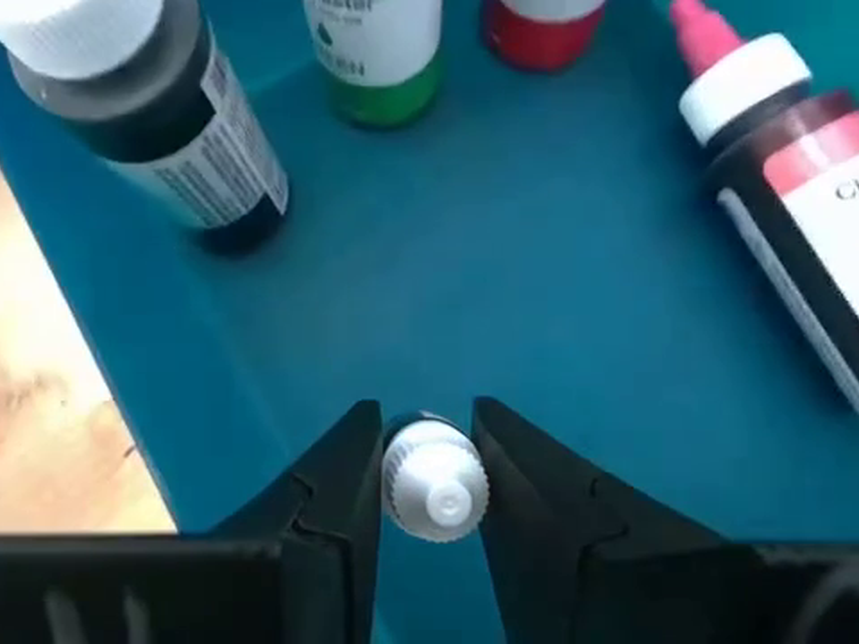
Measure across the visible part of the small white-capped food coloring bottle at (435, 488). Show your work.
Physical size ≈ 2.0 cm
Edges: (435, 415), (435, 542)
Size in the image = 542 − 415 = 127 px
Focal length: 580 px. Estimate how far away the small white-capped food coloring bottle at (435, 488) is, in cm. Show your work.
Depth = focal length × physical size ÷ size in the image = 580 × 2.0 ÷ 127 = 9.1 cm
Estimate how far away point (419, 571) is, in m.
0.15
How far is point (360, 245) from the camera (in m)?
0.17
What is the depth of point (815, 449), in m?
0.15
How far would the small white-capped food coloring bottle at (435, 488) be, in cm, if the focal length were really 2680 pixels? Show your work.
Depth = focal length × physical size ÷ size in the image = 2680 × 2.0 ÷ 127 = 42.2 cm
